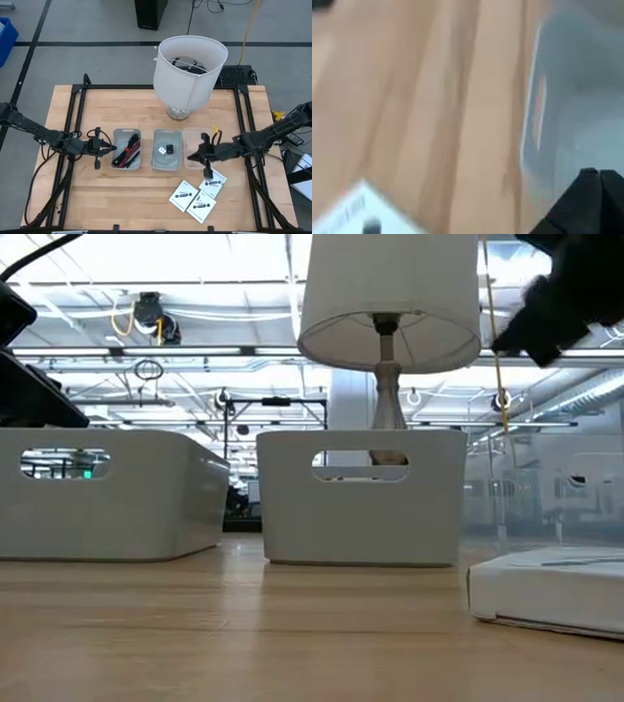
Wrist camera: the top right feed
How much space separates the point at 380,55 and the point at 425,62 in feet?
0.17

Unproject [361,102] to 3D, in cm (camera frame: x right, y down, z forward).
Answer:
(-9.0, -1.2, 37.4)

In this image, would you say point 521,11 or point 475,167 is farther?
point 521,11

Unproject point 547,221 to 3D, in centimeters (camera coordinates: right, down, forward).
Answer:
(1.5, 1.9, 7.2)

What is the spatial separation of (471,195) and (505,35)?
169mm

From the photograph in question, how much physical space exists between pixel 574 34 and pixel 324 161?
0.22 m

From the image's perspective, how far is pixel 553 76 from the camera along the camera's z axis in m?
0.28

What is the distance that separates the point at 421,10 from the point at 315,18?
0.12 meters

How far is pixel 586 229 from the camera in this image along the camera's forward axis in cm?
6.6

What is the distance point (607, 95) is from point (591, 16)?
0.216 ft

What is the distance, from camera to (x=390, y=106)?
36.2 centimetres

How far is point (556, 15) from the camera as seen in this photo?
0.26 m

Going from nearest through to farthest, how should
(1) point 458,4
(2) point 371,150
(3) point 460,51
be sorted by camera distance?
(2) point 371,150 → (3) point 460,51 → (1) point 458,4

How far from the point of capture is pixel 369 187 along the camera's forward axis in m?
0.30

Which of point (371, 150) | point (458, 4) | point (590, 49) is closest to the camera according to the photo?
point (590, 49)

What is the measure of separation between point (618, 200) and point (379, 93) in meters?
0.32

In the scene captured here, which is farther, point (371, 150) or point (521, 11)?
point (521, 11)

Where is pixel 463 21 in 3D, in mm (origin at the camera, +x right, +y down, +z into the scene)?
(-3, -98, 413)

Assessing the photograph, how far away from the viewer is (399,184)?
1.011ft

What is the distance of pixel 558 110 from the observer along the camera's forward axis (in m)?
0.30

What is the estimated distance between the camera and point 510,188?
27.9 centimetres

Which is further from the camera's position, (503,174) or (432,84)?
(432,84)

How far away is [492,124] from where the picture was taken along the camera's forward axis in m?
0.32
